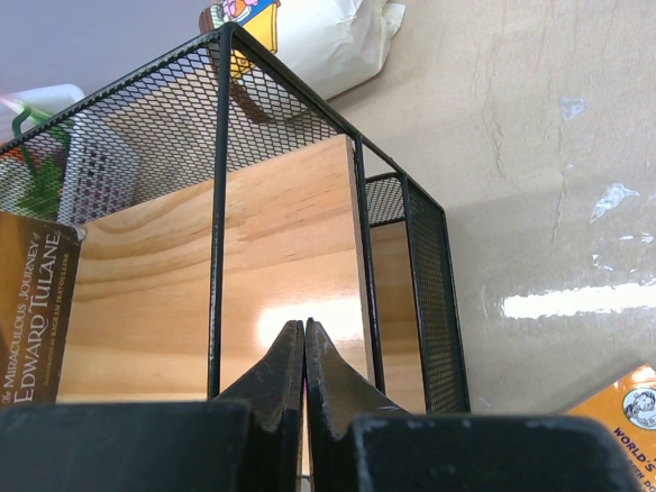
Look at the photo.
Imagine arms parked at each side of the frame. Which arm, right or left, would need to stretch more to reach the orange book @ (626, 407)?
Left
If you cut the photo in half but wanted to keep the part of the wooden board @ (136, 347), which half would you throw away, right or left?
Right
